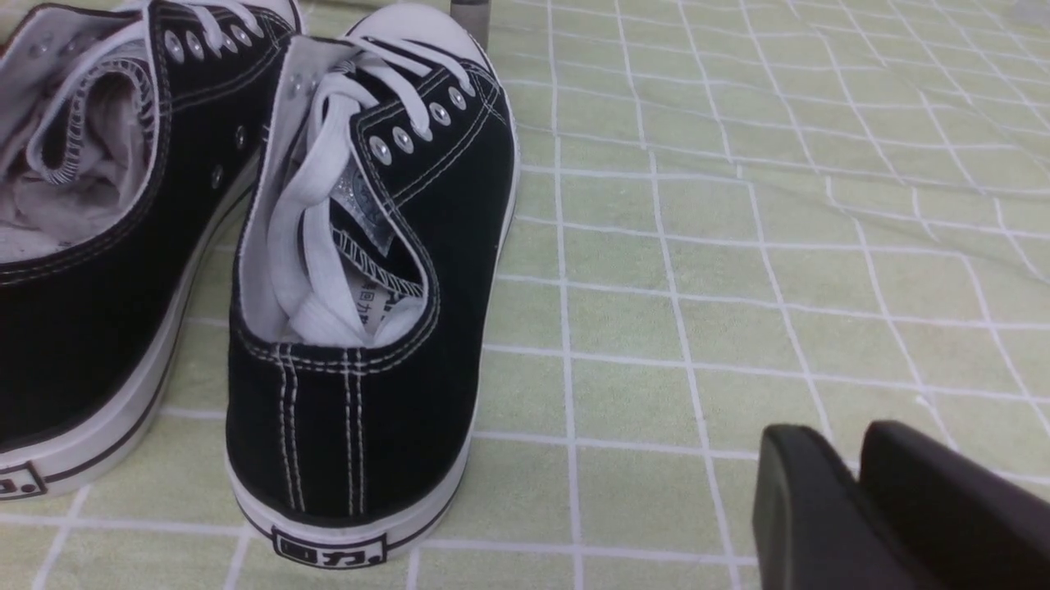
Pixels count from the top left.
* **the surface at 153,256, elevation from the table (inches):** 2
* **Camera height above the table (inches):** 8
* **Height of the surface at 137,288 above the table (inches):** 2
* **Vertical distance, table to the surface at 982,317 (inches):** 0
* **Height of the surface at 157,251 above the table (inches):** 2
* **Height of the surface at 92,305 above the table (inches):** 2
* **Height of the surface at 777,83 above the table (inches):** 0
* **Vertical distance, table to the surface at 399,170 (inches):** 2
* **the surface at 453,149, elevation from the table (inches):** 2
